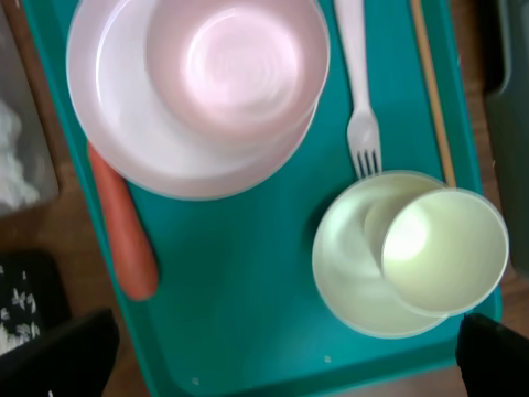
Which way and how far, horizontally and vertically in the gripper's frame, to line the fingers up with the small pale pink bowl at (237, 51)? left 3.9 cm, up 5.4 cm
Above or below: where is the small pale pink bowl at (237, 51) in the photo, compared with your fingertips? above
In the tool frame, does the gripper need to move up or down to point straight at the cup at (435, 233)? down
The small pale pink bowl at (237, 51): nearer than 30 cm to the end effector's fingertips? yes
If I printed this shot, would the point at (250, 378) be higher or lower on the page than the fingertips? lower
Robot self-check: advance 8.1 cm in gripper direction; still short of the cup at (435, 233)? yes
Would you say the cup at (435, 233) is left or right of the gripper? right
